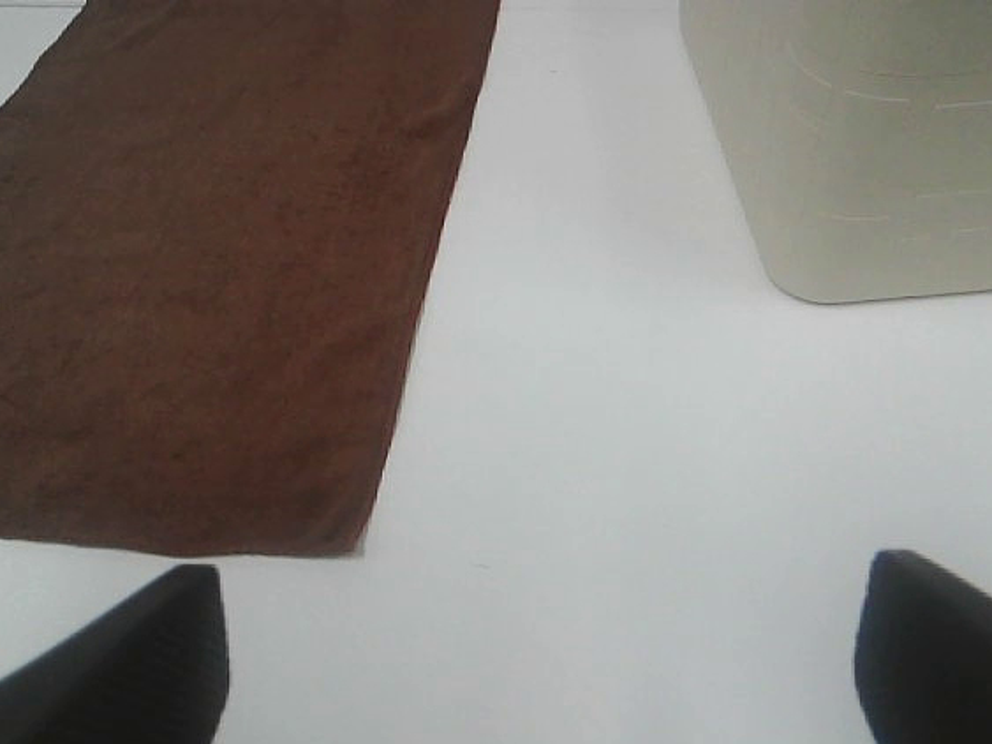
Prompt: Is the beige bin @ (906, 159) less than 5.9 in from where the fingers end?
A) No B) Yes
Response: A

